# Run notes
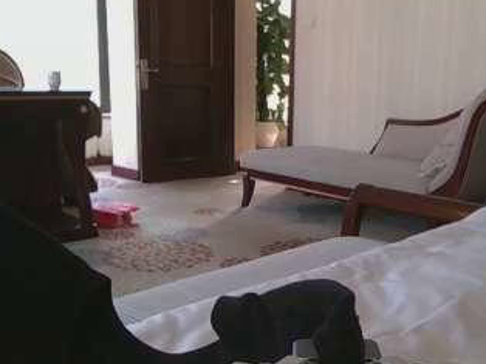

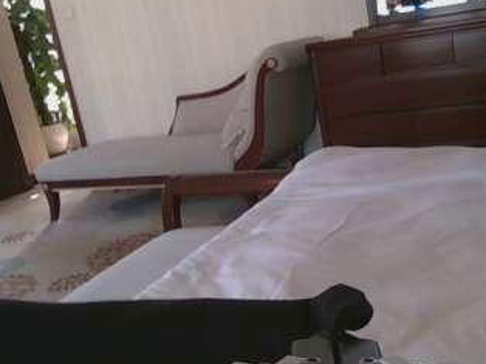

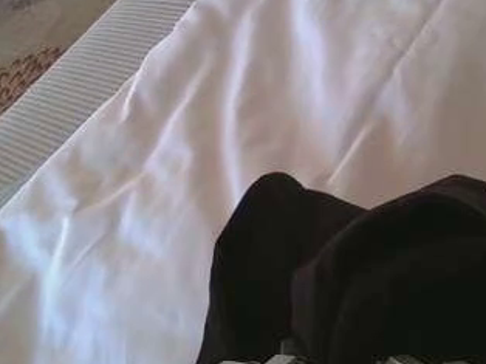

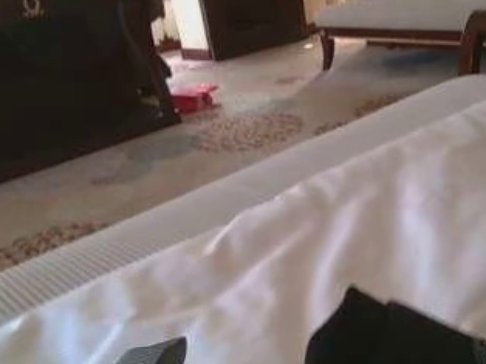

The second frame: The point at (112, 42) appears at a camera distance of 4.42 m.
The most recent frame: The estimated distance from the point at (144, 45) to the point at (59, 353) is 3.16 m.
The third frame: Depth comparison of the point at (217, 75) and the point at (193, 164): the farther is the point at (217, 75).
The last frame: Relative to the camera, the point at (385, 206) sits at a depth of 0.52 m.
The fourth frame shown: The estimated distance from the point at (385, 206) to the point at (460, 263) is 0.13 m.
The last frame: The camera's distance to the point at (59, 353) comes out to 0.40 m.
